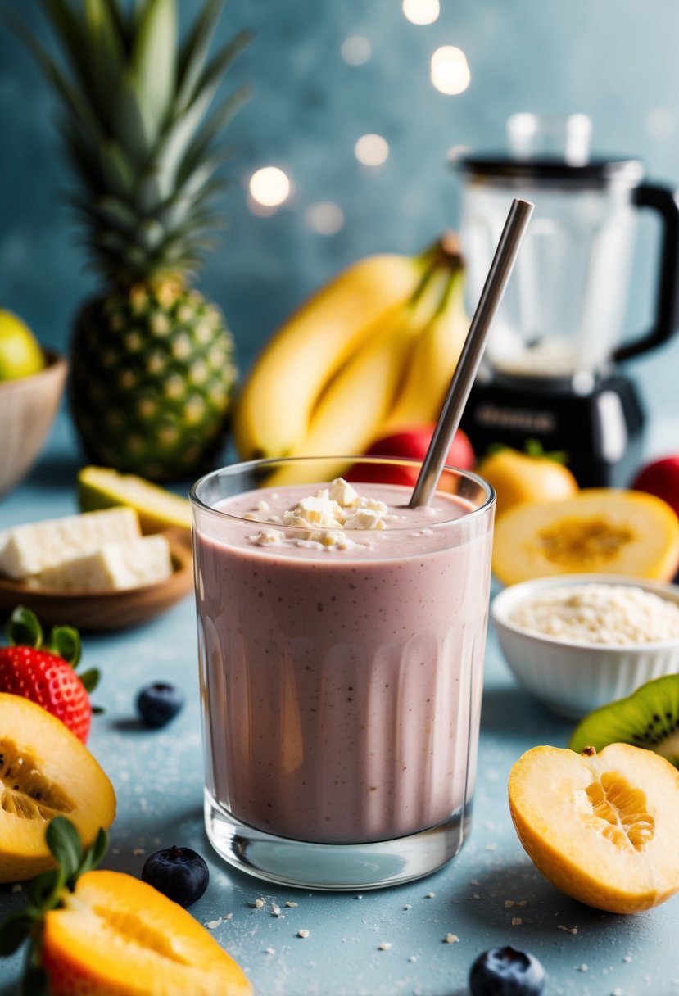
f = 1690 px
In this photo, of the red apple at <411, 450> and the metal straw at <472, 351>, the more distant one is the red apple.
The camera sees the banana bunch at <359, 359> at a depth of 0.95 metres.
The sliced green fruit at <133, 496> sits 0.81 metres from the camera.
